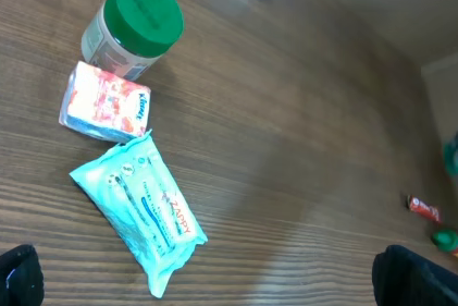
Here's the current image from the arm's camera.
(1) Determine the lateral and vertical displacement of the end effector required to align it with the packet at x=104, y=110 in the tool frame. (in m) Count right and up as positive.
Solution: [-0.092, -0.039]
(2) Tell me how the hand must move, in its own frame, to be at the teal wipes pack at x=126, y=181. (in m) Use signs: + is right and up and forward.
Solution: [-0.071, -0.088, 0.176]
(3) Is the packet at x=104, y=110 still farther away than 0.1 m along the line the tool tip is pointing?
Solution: Yes
